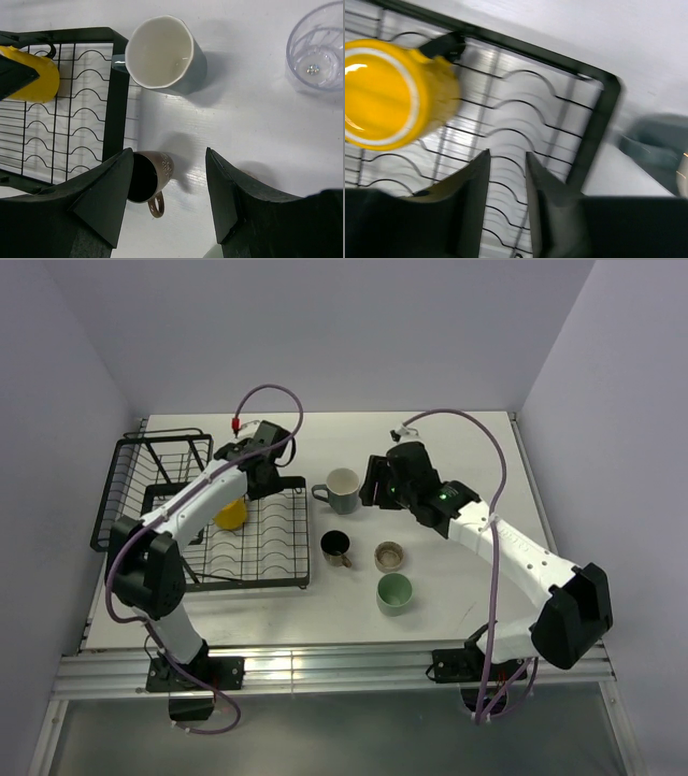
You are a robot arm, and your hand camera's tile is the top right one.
lateral delta fingertips to the yellow mug at (382, 99)
1. right 9.2 centimeters 2. left 9.2 centimeters

2. left 9.2 centimeters

If the end effector travels 8 centimeters straight along where it's pointed, does it stop short of the yellow mug at (382, 99)?
1. Yes 2. No

2. No

